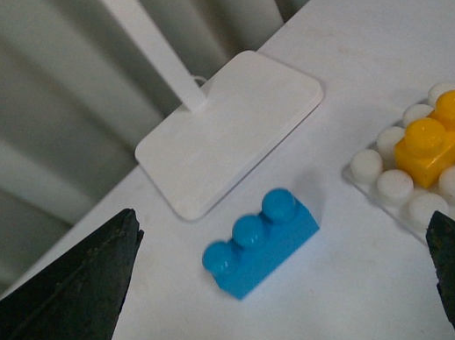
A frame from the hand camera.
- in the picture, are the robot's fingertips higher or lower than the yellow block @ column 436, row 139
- Lower
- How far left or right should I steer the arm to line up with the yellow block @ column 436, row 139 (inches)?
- Right: 5.0 inches
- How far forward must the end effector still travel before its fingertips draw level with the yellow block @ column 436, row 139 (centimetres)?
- 14.4 centimetres
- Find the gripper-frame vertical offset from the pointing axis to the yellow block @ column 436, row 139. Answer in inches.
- Down: 1.8 inches
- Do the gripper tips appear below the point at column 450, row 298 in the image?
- No
